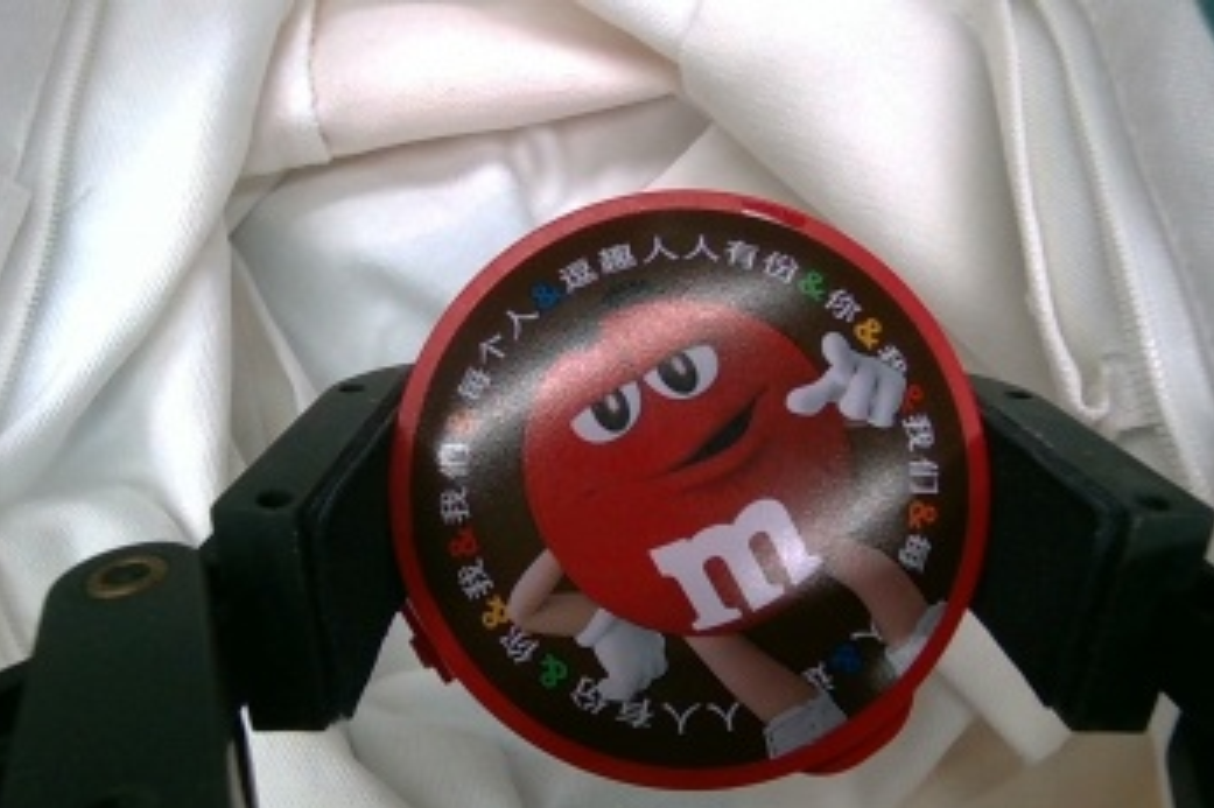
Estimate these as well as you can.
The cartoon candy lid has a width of 2.5 in.
